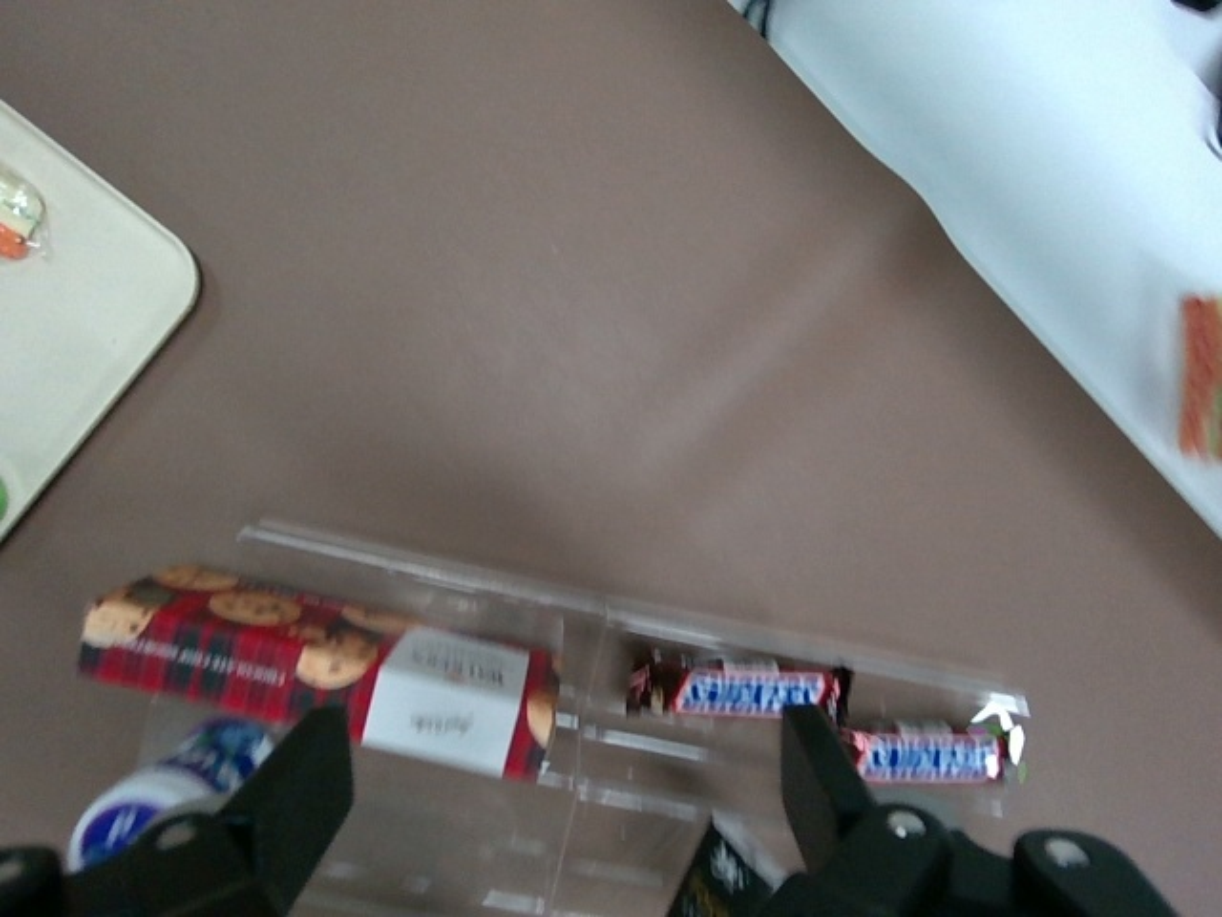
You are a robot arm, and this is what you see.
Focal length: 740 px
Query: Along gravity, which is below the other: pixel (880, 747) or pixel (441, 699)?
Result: pixel (880, 747)
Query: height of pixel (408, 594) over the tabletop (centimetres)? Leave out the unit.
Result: 0.0
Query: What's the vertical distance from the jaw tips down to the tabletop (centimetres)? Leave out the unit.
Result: 33.4
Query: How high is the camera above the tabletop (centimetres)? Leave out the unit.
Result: 48.8
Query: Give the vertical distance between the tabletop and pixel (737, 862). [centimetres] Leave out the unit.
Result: 12.7
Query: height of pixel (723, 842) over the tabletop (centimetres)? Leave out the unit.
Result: 11.5
